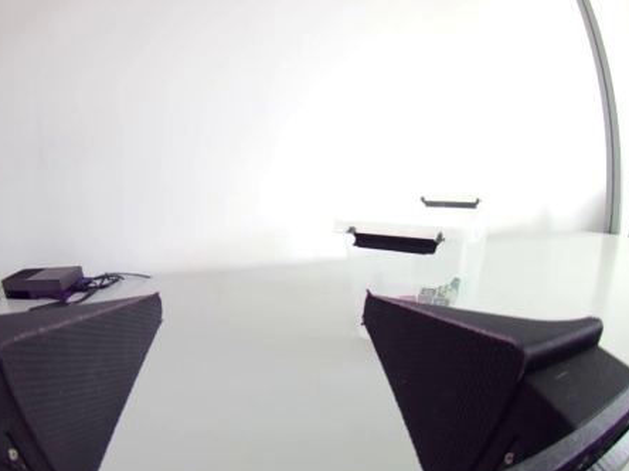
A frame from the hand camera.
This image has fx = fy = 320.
Prompt: Give me the range from the camera to the distant container at [417, 243]. (in cm)
Response: 34.1 cm

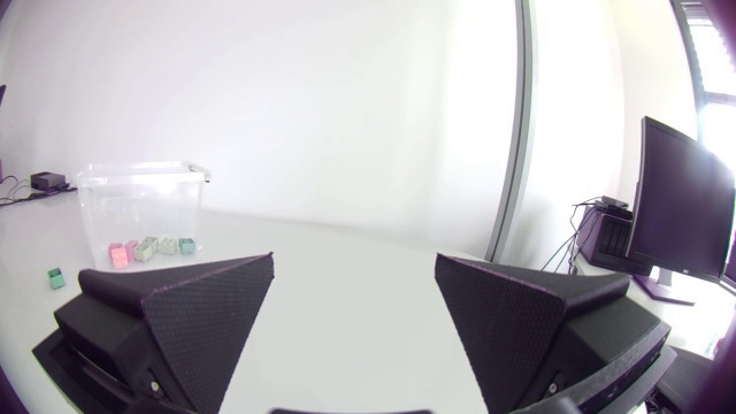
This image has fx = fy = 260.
Prompt: Give me the range from the camera to the point at [400, 75]. (in cm)
Response: 76.0 cm

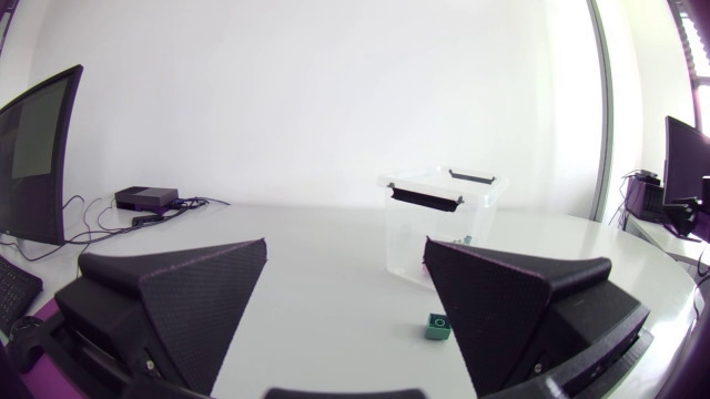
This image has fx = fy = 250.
Prompt: Give me the range from the camera to the point at [462, 172]. (in cm)
Response: 56.9 cm

